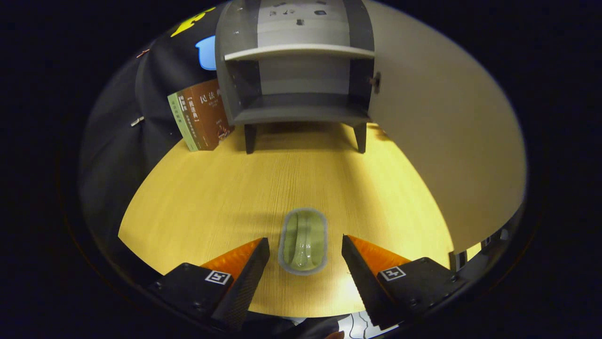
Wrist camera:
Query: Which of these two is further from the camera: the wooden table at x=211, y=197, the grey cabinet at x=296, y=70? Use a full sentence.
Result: Comparing how far the wooden table at x=211, y=197 and the grey cabinet at x=296, y=70 are from the camera, the farther is the grey cabinet.
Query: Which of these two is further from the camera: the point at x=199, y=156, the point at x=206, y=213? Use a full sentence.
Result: Comparing how far the point at x=199, y=156 and the point at x=206, y=213 are from the camera, the farther is the point at x=199, y=156.
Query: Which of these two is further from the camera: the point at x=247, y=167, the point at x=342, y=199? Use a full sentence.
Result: Comparing how far the point at x=247, y=167 and the point at x=342, y=199 are from the camera, the farther is the point at x=247, y=167.
